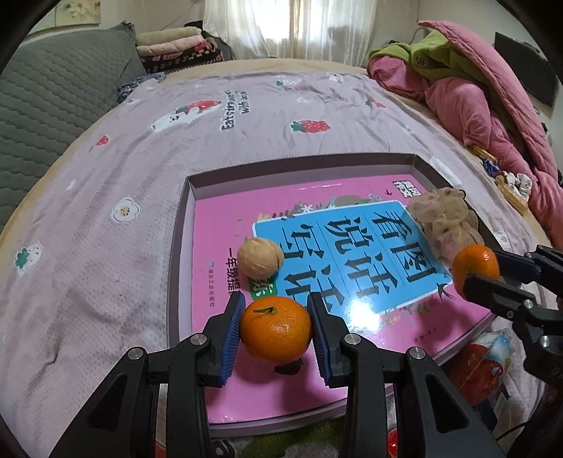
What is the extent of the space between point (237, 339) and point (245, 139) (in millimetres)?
297

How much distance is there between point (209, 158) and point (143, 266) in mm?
175

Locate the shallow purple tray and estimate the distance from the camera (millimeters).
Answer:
[180,226], 174 millimeters

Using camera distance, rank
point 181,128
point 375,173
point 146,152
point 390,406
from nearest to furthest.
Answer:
point 390,406 < point 375,173 < point 146,152 < point 181,128

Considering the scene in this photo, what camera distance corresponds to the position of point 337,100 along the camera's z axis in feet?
1.47

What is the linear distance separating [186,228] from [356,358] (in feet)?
0.56

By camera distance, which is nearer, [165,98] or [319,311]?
[319,311]

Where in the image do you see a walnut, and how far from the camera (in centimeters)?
(260, 258), 14.8 centimeters

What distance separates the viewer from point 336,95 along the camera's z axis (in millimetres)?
470

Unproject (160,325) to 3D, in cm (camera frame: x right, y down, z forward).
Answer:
(-9.1, 6.4, 14.0)

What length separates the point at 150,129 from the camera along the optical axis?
0.34 metres

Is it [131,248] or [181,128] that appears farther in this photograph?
[181,128]

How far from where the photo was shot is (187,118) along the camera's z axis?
1.186 ft

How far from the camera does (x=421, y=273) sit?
0.530ft

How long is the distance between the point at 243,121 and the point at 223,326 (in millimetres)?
369

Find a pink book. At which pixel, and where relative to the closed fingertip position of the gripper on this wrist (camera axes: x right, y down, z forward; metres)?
[352,247], offset (0.064, -0.030, 0.050)

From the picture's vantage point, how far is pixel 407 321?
0.443 ft

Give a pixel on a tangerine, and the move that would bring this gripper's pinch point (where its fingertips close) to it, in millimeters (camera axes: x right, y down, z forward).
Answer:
(276,333), offset (0, 6, -40)

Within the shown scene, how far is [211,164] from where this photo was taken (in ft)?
0.88

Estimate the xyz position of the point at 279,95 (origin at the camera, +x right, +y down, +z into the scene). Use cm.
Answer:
(0.4, -35.6, 44.5)

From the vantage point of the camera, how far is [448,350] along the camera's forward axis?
110mm
